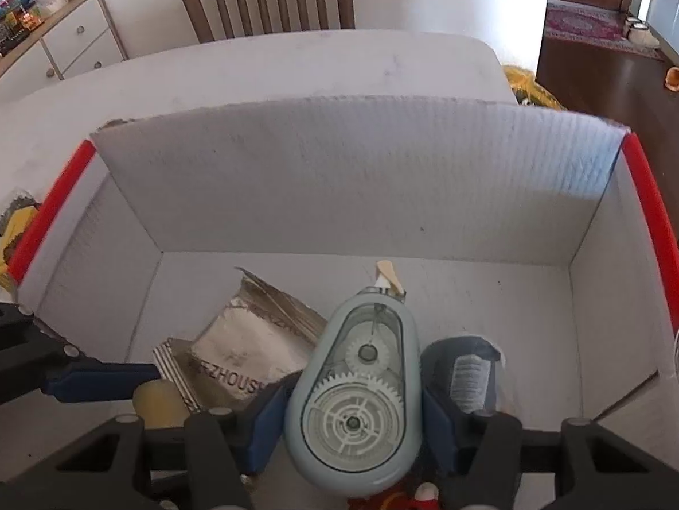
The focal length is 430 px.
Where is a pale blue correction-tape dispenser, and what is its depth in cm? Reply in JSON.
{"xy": [354, 397], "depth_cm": 13.2}
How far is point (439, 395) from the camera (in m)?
0.13
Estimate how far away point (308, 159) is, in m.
0.20
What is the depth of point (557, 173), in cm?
18.2
